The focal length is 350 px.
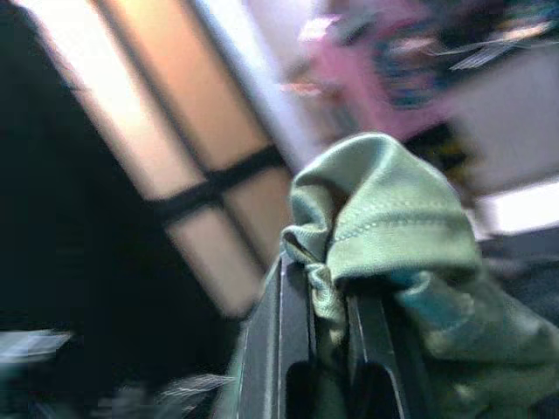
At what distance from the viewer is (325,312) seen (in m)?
0.075

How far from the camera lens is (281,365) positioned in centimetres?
6.7

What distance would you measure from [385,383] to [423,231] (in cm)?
3.1

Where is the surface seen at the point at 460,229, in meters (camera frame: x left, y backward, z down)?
(-0.040, -0.077, 0.005)

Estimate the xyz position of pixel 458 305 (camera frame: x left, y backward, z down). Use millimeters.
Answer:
(-37, -72, 20)

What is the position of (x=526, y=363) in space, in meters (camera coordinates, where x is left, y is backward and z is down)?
(-0.057, -0.081, 0.036)

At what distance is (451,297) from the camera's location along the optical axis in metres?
0.072

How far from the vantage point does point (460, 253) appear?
7.4cm

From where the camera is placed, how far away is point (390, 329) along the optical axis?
0.070 metres

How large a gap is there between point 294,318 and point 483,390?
0.151 ft

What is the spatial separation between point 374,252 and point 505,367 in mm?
41

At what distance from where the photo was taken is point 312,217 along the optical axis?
91 mm

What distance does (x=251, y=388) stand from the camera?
66 mm

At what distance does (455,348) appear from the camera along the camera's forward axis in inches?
2.90

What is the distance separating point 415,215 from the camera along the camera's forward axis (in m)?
0.076

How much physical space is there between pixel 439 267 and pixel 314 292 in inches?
1.04

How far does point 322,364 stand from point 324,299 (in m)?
0.013
